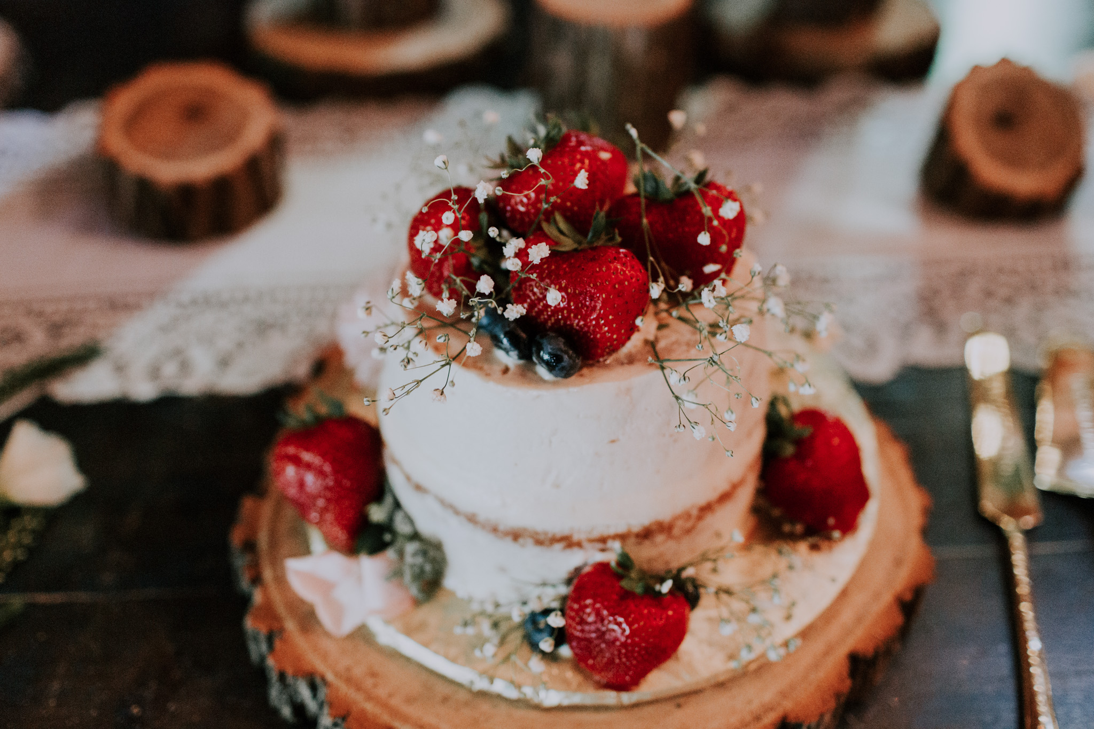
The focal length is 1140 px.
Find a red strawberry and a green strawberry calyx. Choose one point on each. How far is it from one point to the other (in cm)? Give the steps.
Red strawberry: at (586, 297), depth ~ 40.3 cm
Green strawberry calyx: at (576, 237), depth ~ 41.5 cm
Difference across the image ~ 2.3 cm
Depth difference = 41.5 - 40.3 = 1.2 cm
Distance = sqrt(difference across the image**2 + depth difference**2) = sqrt(2.3**2 + 1.2**2) = 2.6 cm
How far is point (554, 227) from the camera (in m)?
0.41
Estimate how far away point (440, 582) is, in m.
0.50
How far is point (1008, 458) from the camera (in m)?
0.59
